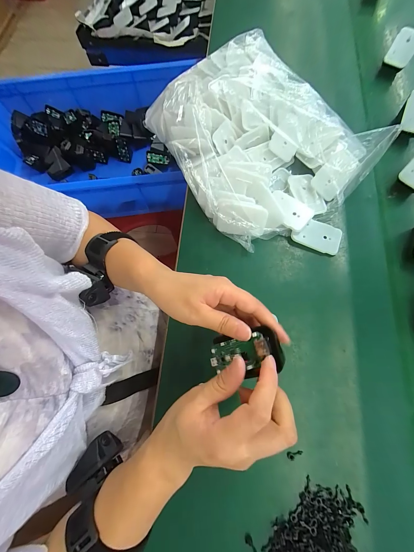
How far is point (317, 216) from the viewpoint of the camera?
1.062 feet

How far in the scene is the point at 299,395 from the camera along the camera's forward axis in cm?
27.0

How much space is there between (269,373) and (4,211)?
0.26 metres

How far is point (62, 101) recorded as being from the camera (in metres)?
0.62

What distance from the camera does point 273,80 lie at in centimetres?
34.3

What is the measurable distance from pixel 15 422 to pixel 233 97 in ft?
1.46

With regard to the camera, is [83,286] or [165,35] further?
[165,35]

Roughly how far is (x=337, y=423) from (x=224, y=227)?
279 millimetres

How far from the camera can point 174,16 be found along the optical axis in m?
0.68

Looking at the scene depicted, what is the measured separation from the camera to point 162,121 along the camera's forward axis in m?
0.36

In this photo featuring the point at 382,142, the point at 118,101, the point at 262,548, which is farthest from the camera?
the point at 118,101

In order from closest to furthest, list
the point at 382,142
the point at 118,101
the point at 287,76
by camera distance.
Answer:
the point at 382,142 < the point at 287,76 < the point at 118,101

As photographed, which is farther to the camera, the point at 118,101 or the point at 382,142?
the point at 118,101

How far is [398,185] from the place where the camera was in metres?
0.34

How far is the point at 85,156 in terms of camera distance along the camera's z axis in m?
0.65

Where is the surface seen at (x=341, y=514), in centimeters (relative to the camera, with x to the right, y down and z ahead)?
(13.9, 24.7, 22.9)

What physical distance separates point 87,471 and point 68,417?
8.7 cm

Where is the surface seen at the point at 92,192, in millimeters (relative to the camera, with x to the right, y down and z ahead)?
(-272, -198, 525)

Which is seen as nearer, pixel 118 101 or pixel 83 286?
pixel 83 286

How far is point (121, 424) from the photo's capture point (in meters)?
0.29

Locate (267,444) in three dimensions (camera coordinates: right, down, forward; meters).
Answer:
(0.045, 0.127, 0.166)

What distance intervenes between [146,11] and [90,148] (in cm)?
49.3

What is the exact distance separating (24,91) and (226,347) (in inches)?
33.17
